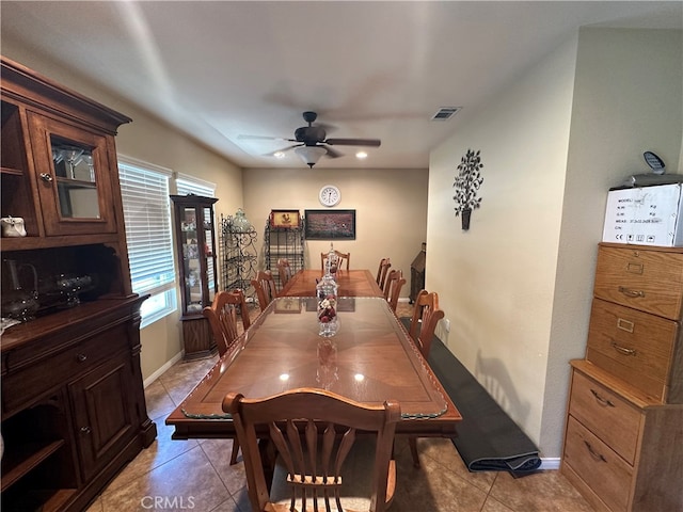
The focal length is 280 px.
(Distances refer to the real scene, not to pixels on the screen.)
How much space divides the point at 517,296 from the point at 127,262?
8.46 ft

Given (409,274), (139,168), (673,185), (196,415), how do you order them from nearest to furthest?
(196,415), (673,185), (139,168), (409,274)

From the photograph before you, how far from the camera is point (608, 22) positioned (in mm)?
1381

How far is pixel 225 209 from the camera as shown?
4.40m

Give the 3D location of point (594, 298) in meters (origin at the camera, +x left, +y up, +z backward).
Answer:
(-1.40, -0.23, -1.55)

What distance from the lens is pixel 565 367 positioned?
5.38ft

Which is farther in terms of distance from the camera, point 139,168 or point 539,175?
point 139,168

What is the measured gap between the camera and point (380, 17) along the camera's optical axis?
1312mm

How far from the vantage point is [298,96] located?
2.14m

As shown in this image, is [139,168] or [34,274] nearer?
[34,274]

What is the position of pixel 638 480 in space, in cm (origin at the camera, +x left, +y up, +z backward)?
(-136, -103, -129)

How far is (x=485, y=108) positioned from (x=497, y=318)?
1.71 meters

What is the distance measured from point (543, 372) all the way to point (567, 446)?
444 mm

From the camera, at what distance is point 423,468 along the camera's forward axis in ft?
5.67

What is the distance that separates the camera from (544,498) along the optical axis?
5.01ft

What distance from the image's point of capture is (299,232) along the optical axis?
16.9ft

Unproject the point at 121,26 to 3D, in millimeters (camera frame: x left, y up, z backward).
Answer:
(1077, 1124, -1375)

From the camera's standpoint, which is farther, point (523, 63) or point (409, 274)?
point (409, 274)

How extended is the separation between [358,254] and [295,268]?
1208 millimetres

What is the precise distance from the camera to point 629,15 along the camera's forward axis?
4.34 ft

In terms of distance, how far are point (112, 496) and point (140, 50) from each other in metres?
2.47

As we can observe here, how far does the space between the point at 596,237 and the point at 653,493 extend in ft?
4.04

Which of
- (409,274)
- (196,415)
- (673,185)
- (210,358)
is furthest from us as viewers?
(409,274)
